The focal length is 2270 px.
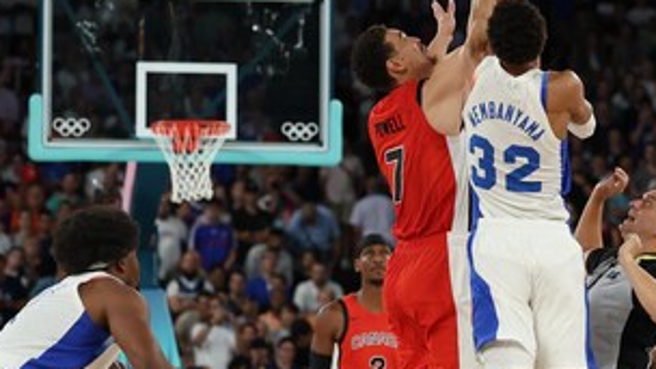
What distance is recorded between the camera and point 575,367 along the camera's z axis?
28.9 feet

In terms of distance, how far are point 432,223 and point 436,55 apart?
2.38 feet

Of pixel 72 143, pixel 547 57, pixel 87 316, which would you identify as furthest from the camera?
pixel 547 57

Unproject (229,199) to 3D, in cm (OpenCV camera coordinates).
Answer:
(-91, 14, 2119)

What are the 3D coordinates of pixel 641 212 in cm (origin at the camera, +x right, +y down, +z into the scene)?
(135, 12, 971)

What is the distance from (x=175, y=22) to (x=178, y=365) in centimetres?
294

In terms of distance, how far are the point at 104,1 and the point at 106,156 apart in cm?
107

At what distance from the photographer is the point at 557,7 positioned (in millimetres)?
24706

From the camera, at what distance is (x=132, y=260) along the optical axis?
8.95 meters

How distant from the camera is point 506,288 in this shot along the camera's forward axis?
8830mm

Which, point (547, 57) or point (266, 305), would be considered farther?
point (547, 57)

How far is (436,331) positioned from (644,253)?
40.6 inches

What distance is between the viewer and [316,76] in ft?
49.2

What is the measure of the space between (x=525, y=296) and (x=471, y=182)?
0.57 meters

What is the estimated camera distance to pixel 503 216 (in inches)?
354

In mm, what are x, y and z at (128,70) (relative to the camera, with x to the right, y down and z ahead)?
(-1301, -747, 14959)

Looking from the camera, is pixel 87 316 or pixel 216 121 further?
pixel 216 121

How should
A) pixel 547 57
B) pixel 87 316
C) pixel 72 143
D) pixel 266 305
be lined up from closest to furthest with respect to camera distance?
pixel 87 316
pixel 72 143
pixel 266 305
pixel 547 57

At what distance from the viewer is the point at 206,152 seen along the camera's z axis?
48.4ft

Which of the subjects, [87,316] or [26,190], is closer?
[87,316]

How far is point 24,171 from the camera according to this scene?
2137 centimetres

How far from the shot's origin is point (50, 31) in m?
15.0

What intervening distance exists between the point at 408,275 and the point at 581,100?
1.09 meters
